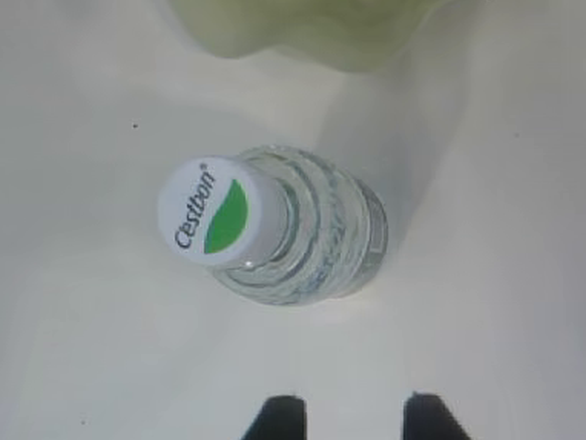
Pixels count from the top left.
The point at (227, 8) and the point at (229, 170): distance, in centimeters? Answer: 17.9 centimeters
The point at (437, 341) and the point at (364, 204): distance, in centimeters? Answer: 10.8 centimeters
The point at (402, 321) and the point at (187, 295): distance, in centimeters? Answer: 11.5 centimeters
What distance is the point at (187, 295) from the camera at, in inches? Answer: 15.9 inches
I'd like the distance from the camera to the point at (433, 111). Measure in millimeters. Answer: 372 millimeters
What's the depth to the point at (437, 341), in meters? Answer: 0.365 meters
